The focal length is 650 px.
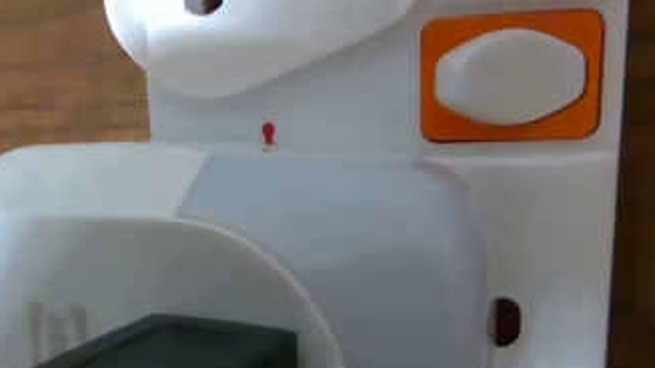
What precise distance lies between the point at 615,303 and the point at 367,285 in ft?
0.201

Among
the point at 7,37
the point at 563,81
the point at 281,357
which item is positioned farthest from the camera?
the point at 7,37

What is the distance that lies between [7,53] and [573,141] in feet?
0.385

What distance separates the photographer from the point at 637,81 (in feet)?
0.332

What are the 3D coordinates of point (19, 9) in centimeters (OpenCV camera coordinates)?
(-6.7, -3.8, 13.7)

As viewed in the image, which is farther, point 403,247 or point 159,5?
point 159,5

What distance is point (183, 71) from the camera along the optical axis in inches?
3.68

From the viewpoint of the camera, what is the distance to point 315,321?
5.8cm

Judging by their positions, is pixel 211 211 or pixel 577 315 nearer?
pixel 211 211

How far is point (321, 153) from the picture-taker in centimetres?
9.1

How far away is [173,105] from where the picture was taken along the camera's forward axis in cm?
9.7

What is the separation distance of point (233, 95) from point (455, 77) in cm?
3.0

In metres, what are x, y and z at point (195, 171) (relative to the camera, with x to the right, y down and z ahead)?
(-0.014, -0.001, 0.067)

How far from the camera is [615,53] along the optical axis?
8.5 cm

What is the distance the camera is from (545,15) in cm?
8.4

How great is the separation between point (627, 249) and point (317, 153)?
5.0 centimetres

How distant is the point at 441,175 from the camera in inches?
2.78

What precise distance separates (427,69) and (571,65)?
0.056 feet

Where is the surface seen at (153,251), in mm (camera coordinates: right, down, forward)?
(-17, 7, 63)

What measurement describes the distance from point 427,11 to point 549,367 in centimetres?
4.9

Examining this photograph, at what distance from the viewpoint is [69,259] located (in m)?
0.067

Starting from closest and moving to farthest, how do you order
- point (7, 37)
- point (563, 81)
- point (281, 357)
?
point (281, 357) < point (563, 81) < point (7, 37)
